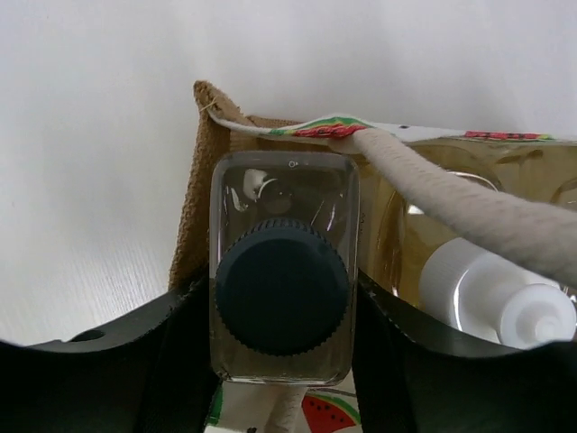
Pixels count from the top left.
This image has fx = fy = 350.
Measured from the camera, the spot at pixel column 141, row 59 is 25.2 centimeters away.
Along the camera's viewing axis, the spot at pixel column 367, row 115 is 25.8 centimeters out.
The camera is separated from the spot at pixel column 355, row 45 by 25.3 centimeters.
